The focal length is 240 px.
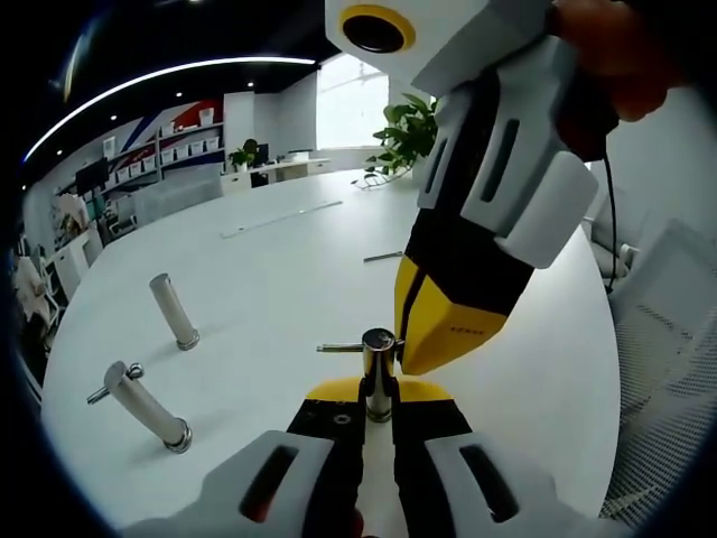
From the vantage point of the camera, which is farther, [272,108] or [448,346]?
[272,108]

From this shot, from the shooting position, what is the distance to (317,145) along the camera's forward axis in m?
3.77

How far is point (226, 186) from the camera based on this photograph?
7.198ft

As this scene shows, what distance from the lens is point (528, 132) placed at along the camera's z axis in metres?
0.04

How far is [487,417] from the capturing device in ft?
0.37

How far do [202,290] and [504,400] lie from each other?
31.1 centimetres

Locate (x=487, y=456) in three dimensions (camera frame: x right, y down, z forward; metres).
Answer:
(0.033, 0.054, 0.048)

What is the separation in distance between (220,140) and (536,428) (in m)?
5.54

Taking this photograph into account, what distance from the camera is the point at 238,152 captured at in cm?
249.9

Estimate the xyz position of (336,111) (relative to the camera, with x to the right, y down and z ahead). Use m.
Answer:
(-0.636, -2.659, 3.188)

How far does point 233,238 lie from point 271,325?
0.27m

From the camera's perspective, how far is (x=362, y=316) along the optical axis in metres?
0.20

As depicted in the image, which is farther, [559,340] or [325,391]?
[559,340]

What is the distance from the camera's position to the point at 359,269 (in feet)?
0.89

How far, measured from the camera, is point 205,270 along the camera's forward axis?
0.870 feet

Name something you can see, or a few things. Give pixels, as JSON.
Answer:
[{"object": "cotter pin", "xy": [336, 350]}]

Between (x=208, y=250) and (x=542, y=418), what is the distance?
0.47 metres

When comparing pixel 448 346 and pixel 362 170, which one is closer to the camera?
pixel 448 346
